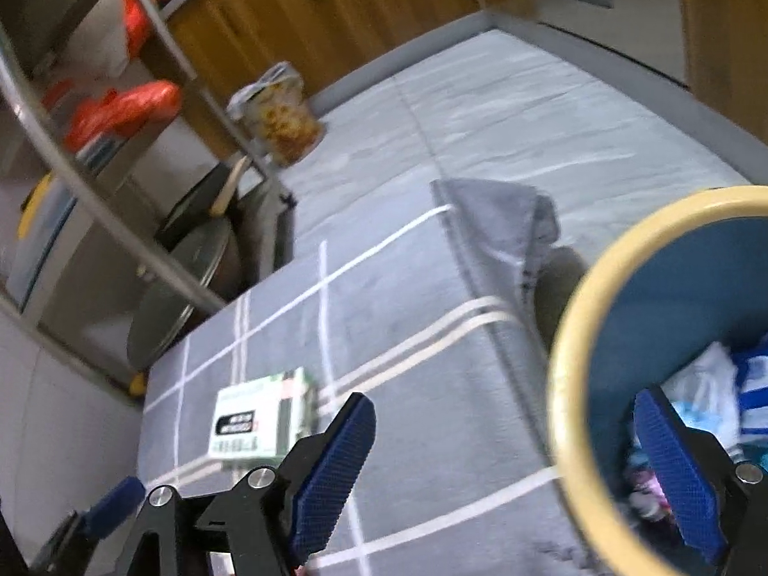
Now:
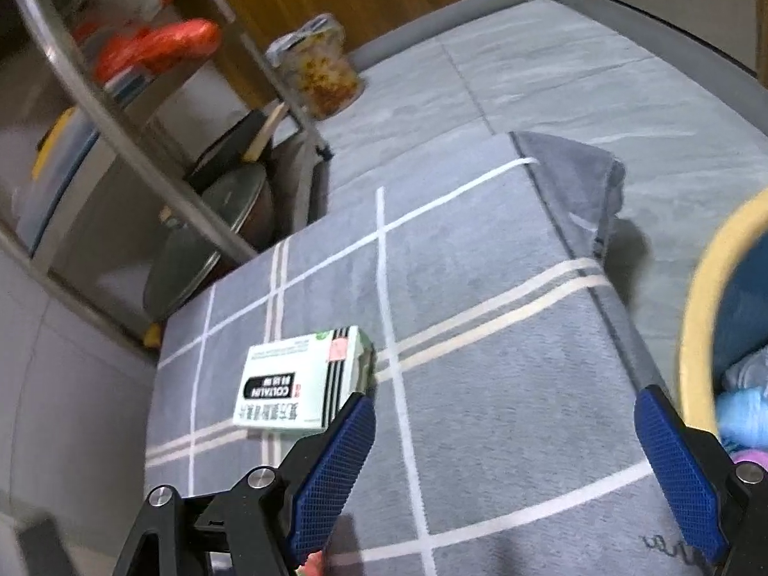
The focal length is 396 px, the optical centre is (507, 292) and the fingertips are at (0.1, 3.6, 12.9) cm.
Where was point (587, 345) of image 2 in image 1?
[483, 375]
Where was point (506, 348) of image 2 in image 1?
[420, 381]
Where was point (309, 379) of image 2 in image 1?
[265, 416]
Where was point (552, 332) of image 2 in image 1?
[456, 365]
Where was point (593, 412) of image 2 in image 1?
[489, 433]
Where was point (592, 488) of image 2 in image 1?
[491, 499]
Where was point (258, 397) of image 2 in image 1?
[227, 433]
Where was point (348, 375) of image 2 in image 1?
[295, 411]
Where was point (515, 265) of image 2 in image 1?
[428, 307]
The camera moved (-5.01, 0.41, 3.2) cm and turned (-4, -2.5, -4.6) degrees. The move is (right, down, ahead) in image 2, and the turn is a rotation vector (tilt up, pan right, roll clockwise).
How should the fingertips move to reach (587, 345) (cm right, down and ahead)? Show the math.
Same point in image 1: (483, 375)
Lens distortion: small
Without the rotation = (483, 375) rotated by (4, 2.5, 4.6) degrees = (495, 345)
Disparity in x = 495 - 587 = -92 px
Pixels from centre = 495 - 507 = -12 px
Depth = (focal length · move right - pixels from centre · move ahead) / disparity = (396 · (-5.01) - (-12) · 3.2) / (-92) = (-1983.96 - (-38.4)) / (-92) = -1945.56 / (-92) = 21.1 cm
Right of the camera = (x - centre x) · depth / focal length = (587 - 507) · 21.1 / 396 = 4.3 cm
Down from the camera = (y - centre y) · depth / focal length = (345 - 292) · 21.1 / 396 = 2.8 cm
Offset = (right, down, depth) - fingertips = (4.3, 2.8, 21.1) - (0.1, 3.6, 12.9) = (4.2, -0.8, 8.2) cm
Is that point where the fingertips would close? no
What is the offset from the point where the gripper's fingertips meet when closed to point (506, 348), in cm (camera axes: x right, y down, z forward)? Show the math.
Same point in image 1: (420, 381)
Lens distortion: small
Without the rotation = (420, 381) rotated by (4, 2.5, 4.6) degrees = (433, 345)
Disparity in x = 433 - 506 = -73 px
Pixels from centre = 433 - 507 = -74 px
Depth = (focal length · move right - pixels from centre · move ahead) / disparity = (396 · (-5.01) - (-74) · 3.2) / (-73) = (-1983.96 - (-236.8)) / (-73) = -1747.16 / (-73) = 23.9 cm
Right of the camera = (x - centre x) · depth / focal length = (506 - 507) · 23.9 / 396 = -0.1 cm
Down from the camera = (y - centre y) · depth / focal length = (348 - 292) · 23.9 / 396 = 3.4 cm
Offset = (right, down, depth) - fingertips = (-0.1, 3.4, 23.9) - (0.1, 3.6, 12.9) = (-0.2, -0.2, 11.0) cm
Is that point where the fingertips would close? no
